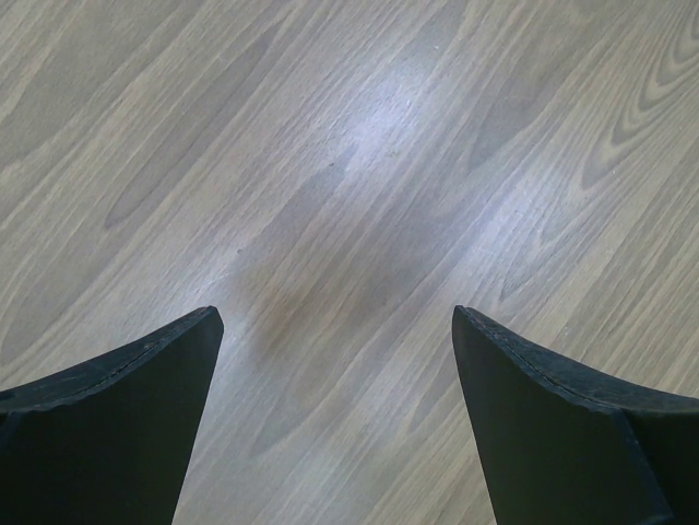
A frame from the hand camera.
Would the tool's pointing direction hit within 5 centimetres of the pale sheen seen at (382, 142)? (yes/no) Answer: Yes
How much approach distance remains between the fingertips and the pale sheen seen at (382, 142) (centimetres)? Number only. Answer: 14.0
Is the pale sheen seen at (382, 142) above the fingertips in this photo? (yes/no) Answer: Yes
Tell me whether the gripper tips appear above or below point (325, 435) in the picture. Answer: Above
